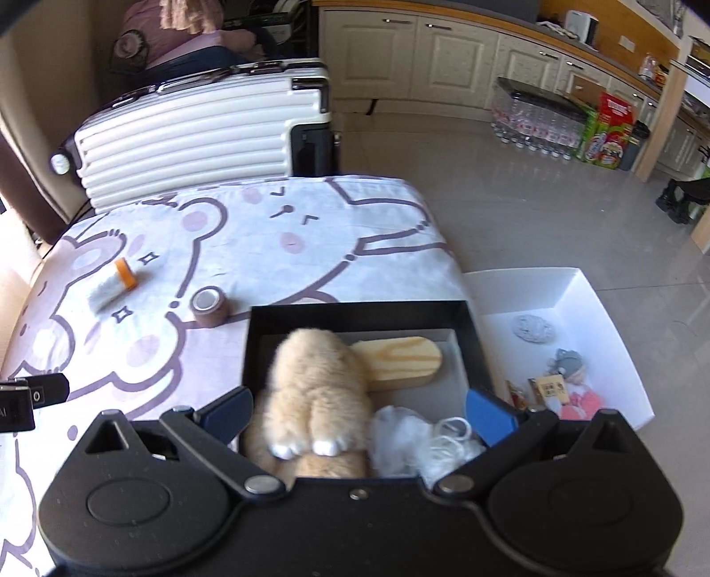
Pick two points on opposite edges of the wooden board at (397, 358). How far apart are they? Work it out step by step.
Real size ≈ 4.9 cm
Edges: (395, 338), (400, 388)
Size in pixels = sqrt((400 - 395)^2 + (388 - 338)^2) = 50 px
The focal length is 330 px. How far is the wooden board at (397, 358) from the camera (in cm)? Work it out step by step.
Depth = focal length * real size / size in pixels = 330 * 4.9 / 50 = 32.3 cm
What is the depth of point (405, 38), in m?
0.948
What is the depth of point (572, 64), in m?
0.976
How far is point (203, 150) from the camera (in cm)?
45.7
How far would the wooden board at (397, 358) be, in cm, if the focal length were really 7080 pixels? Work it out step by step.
Depth = focal length * real size / size in pixels = 7080 * 4.9 / 50 = 693.8 cm
